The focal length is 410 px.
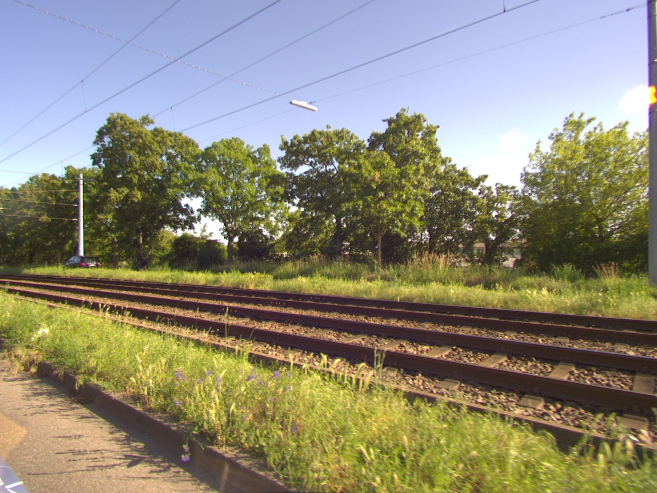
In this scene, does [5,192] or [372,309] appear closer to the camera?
[372,309]

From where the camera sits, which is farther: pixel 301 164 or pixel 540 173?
pixel 301 164

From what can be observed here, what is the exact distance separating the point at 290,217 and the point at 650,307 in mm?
32760

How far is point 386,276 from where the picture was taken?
19.6 meters

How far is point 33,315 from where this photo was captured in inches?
290

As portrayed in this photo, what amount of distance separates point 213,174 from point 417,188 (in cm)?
1780

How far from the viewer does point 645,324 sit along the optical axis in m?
6.90

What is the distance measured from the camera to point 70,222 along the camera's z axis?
4985 cm

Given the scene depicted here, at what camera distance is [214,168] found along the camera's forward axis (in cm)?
3562

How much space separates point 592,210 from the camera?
20.8 metres

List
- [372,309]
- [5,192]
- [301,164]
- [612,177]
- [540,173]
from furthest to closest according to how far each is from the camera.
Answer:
[5,192] > [301,164] > [540,173] > [612,177] > [372,309]

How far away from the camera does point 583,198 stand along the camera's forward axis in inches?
797

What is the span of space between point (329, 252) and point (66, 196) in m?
37.7

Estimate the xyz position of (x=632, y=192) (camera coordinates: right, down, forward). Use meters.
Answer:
(15.53, -2.66, 21.88)

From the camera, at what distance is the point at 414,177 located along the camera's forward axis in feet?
66.5

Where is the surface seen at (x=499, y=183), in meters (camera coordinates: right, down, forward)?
(11.76, -4.24, 29.06)

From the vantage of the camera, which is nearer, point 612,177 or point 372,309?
point 372,309

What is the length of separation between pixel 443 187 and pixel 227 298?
16.9m

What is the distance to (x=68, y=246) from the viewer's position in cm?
4744

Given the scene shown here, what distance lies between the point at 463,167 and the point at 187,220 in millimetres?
24735

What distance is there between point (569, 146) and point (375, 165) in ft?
36.4

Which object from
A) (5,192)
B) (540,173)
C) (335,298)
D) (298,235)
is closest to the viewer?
(335,298)

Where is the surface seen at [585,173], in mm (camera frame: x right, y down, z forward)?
(12862, -3540, 21336)
